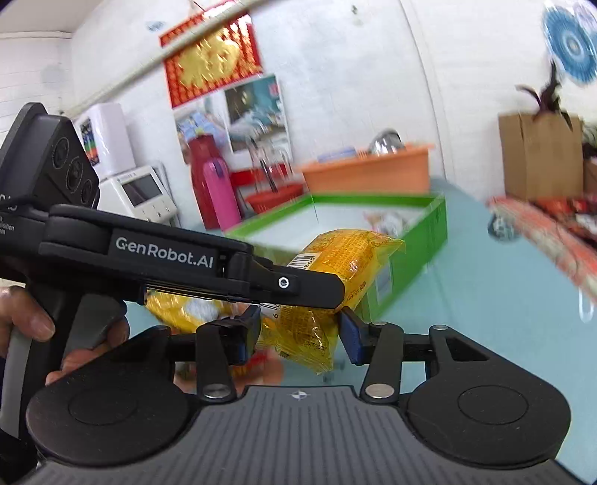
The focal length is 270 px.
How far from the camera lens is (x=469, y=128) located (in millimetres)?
668

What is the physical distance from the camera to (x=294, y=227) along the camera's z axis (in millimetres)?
527

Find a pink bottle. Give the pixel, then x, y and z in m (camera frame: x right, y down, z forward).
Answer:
[218, 190], at (-0.213, -0.135, 0.697)

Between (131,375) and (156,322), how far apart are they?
1.153ft

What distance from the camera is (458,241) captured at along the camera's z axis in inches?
13.90

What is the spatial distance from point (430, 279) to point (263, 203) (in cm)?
52.3

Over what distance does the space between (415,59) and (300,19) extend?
368mm

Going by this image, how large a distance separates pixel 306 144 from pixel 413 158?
381mm

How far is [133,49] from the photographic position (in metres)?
0.766

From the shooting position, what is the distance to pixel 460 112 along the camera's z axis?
658 mm

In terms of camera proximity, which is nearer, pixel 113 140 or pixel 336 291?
pixel 336 291

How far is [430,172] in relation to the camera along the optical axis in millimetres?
752

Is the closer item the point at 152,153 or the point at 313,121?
the point at 313,121

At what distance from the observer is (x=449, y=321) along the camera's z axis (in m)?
0.219

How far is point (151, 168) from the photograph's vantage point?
0.915 metres

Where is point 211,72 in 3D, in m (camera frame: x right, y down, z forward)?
(-0.293, -0.559, 0.761)

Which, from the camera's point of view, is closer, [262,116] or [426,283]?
[426,283]

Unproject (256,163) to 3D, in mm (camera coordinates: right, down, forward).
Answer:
(-129, -227, 776)
